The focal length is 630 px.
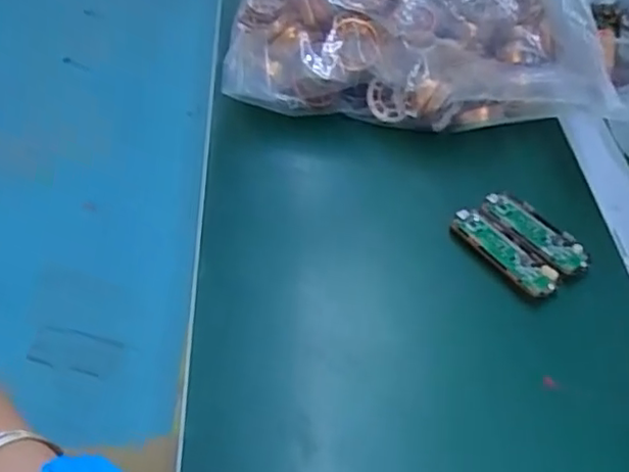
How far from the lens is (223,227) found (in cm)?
55.9

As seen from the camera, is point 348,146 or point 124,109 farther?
point 124,109

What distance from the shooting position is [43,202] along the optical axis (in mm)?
1963

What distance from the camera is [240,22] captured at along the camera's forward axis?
49.7 cm

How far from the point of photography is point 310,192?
0.519m

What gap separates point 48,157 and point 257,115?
161.9 cm

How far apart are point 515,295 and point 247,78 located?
252 mm

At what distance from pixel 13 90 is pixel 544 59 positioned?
68.23 inches

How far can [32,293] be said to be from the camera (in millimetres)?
1952

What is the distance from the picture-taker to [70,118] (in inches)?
71.66

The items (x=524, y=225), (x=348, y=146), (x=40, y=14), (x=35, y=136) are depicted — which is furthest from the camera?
(x=35, y=136)

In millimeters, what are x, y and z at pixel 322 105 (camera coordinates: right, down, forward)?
(6, -103, 500)

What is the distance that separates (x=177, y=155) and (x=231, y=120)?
4.232ft

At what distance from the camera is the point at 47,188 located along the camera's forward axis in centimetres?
196.2

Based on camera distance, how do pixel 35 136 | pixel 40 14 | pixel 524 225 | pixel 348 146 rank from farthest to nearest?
pixel 35 136
pixel 40 14
pixel 348 146
pixel 524 225

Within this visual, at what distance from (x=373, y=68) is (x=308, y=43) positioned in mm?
53

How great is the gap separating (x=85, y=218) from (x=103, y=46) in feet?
1.766

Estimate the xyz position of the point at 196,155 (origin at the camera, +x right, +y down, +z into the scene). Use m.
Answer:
(-0.323, -0.219, 1.726)

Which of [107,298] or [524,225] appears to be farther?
[107,298]

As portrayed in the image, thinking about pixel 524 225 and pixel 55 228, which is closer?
pixel 524 225

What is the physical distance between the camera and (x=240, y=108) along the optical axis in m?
0.496

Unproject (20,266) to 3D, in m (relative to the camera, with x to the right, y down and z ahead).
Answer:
(-0.915, 0.094, 1.970)

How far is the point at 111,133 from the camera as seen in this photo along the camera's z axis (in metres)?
1.796
